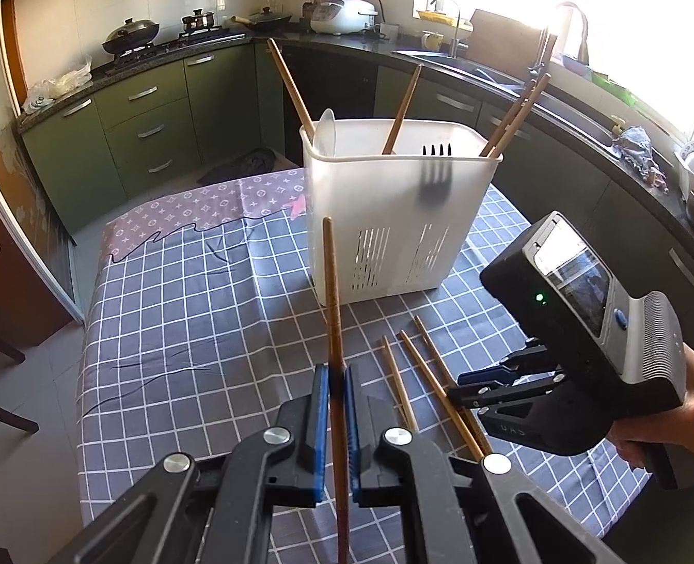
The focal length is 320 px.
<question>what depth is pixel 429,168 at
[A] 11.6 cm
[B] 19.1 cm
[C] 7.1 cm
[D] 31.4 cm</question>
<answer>[B]</answer>
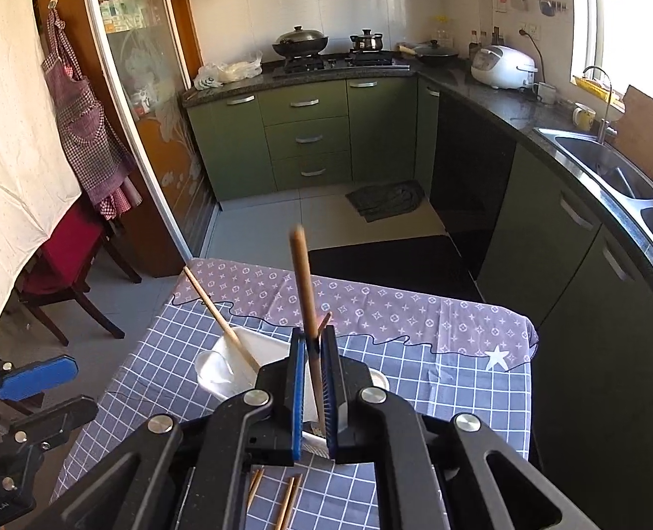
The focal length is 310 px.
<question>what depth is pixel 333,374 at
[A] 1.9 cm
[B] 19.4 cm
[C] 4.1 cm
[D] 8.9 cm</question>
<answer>[D]</answer>
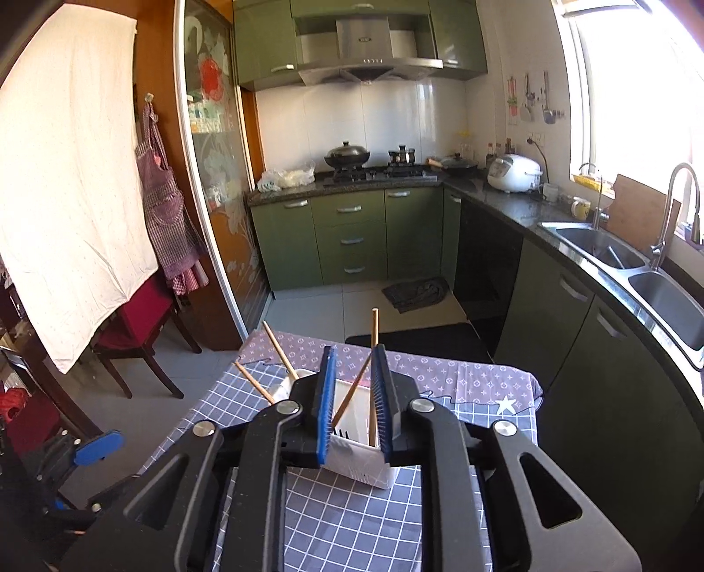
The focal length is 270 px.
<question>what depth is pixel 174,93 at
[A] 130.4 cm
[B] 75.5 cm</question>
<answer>[B]</answer>
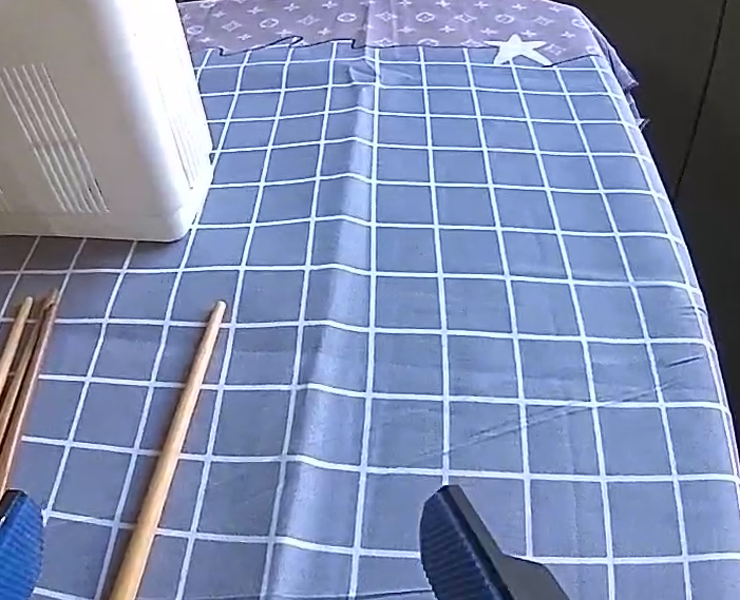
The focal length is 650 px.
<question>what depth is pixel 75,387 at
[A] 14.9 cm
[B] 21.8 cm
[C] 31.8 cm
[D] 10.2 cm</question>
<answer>[B]</answer>
